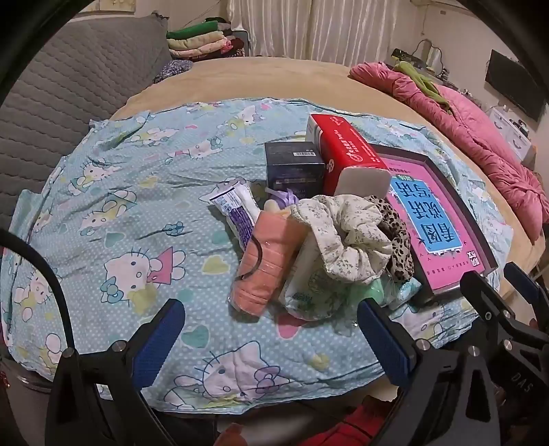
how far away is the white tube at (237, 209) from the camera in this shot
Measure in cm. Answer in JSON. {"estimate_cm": 24.4}
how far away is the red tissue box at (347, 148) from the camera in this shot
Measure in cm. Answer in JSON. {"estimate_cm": 24.1}
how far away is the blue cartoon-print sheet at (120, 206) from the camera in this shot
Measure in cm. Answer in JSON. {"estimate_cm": 27.9}
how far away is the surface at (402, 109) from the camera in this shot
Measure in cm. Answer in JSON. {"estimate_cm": 67.2}
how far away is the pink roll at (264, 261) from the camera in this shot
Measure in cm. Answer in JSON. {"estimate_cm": 18.8}
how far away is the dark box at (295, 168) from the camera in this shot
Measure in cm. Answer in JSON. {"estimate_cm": 25.4}
